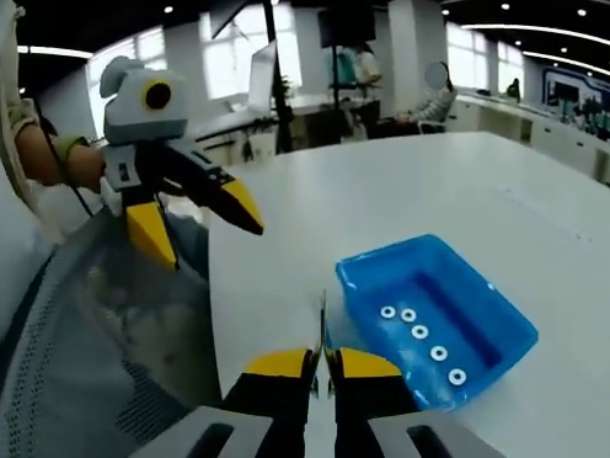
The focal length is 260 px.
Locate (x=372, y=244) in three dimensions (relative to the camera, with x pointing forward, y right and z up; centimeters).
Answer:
(35.0, 9.2, -2.2)

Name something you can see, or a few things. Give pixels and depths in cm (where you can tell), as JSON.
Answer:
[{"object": "tweezers", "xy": [324, 325]}, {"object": "chair", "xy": [97, 339]}, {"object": "washers", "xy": [418, 333], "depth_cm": 21.8}]

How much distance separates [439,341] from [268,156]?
1.902 ft

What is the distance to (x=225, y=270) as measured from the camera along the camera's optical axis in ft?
1.10

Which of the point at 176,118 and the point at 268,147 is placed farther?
the point at 268,147

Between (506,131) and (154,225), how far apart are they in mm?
3551

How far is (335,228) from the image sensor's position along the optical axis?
1.294 feet

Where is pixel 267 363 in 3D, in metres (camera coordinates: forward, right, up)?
(0.084, -0.014, -0.049)

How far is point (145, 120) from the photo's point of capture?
0.16 meters

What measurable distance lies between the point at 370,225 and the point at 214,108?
3.87m

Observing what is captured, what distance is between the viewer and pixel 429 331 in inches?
8.55

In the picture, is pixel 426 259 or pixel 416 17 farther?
pixel 416 17

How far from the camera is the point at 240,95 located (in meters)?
3.47

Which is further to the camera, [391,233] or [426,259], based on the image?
[391,233]

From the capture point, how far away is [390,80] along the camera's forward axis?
11.792 feet

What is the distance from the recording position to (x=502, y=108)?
2.14m

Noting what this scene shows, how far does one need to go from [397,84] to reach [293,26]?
6.148 ft

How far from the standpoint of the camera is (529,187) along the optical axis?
0.44 metres
